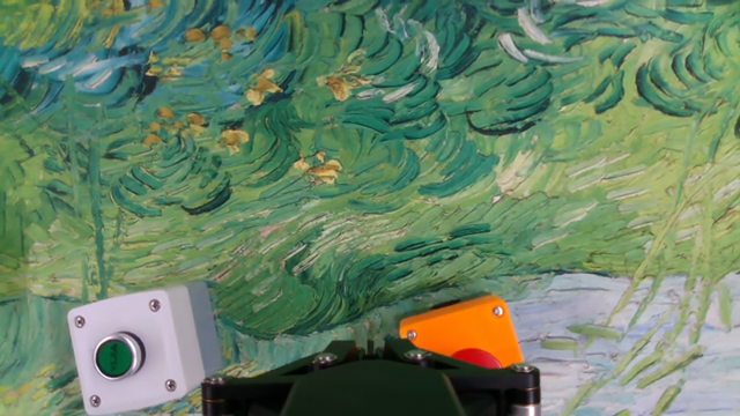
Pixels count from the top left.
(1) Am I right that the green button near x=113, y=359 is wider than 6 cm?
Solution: Nope.
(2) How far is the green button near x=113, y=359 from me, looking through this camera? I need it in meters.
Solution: 0.333 m.
